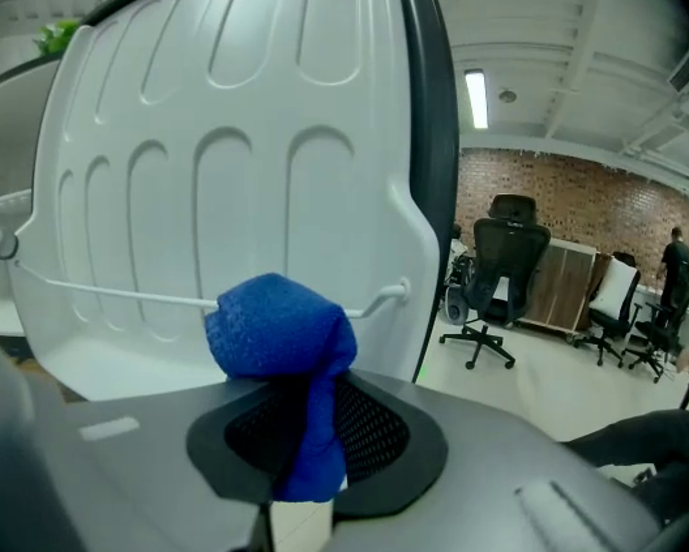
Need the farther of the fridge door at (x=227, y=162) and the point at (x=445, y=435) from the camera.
The fridge door at (x=227, y=162) is the farther one.
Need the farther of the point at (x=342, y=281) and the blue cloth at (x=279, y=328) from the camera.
The point at (x=342, y=281) is the farther one.
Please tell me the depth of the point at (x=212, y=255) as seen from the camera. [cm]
10.5 centimetres or so.
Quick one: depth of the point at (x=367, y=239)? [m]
Close to 0.112 metres.
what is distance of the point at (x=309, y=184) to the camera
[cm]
Its depth is about 10.1 centimetres.
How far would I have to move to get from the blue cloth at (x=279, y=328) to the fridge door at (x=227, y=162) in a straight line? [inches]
I get 3.8 inches.
